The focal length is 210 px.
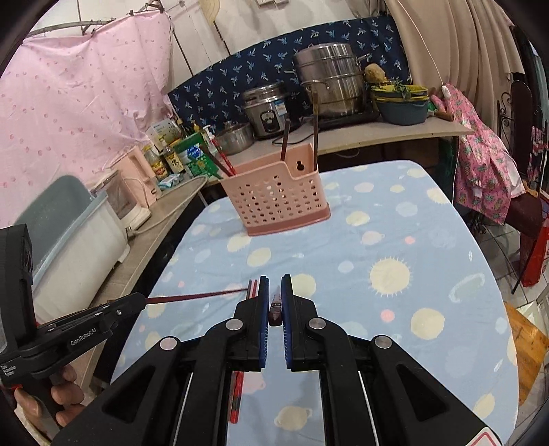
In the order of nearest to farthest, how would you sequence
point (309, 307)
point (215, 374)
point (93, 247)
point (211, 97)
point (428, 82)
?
point (215, 374) < point (309, 307) < point (93, 247) < point (428, 82) < point (211, 97)

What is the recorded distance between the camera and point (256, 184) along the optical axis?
1.267 feet

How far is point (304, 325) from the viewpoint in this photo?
0.076 metres

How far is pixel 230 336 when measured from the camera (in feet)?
0.223

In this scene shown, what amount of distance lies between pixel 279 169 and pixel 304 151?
7.7 centimetres

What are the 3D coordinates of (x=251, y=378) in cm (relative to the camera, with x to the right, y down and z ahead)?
(-3.2, 19.4, 22.9)

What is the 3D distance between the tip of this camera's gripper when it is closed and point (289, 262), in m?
0.240

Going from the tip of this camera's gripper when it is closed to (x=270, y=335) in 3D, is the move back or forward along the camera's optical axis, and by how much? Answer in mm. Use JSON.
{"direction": "forward", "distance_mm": 145}

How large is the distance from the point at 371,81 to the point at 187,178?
3.229 ft

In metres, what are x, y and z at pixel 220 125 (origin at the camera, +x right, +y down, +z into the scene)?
(-0.361, -0.681, 1.225)

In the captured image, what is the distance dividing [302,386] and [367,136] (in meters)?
0.723

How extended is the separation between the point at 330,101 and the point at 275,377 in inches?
34.83

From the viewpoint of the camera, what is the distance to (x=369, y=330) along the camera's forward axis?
22.7 centimetres

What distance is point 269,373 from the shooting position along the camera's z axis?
229mm

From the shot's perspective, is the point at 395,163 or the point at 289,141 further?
the point at 289,141

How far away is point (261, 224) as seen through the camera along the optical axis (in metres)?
0.447

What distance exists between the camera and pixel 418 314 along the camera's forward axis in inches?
8.28

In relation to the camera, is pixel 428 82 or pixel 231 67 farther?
pixel 231 67

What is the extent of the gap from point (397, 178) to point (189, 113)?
128.6cm

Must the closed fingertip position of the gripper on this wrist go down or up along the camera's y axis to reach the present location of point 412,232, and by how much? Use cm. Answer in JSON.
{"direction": "up", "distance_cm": 3.4}

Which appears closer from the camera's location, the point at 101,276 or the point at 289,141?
the point at 101,276

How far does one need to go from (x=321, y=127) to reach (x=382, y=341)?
34.55 inches

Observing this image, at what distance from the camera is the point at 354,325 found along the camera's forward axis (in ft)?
0.791

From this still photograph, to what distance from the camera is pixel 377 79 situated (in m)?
0.696

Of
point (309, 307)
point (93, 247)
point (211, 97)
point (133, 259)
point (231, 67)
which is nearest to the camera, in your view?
point (309, 307)

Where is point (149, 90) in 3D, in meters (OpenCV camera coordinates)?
(-0.727, -0.808, 0.864)

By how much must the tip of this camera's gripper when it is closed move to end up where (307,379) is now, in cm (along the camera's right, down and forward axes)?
(3.6, 14.2, 7.8)
